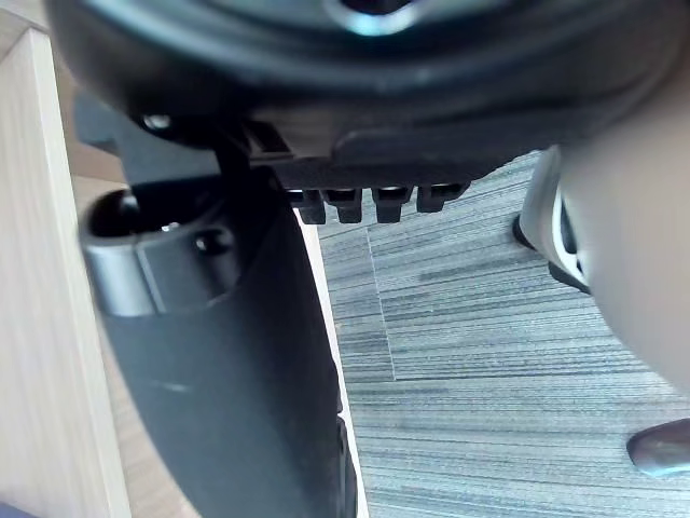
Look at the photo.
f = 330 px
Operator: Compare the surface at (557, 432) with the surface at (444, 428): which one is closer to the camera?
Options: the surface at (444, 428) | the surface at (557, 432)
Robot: the surface at (557, 432)
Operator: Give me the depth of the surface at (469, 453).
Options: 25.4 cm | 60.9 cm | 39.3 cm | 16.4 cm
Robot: 60.9 cm
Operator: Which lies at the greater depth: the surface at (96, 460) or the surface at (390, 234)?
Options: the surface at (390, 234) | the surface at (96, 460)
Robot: the surface at (390, 234)
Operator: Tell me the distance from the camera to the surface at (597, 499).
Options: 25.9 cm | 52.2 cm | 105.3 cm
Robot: 52.2 cm
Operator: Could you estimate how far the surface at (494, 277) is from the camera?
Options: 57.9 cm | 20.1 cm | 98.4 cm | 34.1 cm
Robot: 57.9 cm
